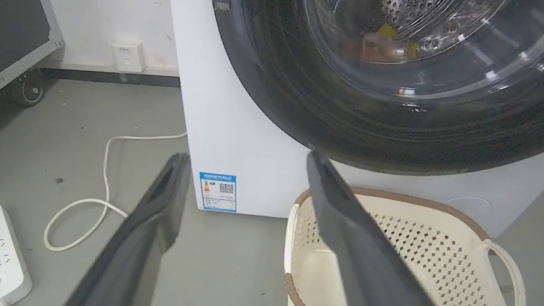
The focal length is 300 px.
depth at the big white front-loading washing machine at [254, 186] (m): 0.55
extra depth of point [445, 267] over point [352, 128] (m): 0.12
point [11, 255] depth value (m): 0.50
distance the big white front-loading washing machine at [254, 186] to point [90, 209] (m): 0.38
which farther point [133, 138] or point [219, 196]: point [133, 138]
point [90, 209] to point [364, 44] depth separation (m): 0.22
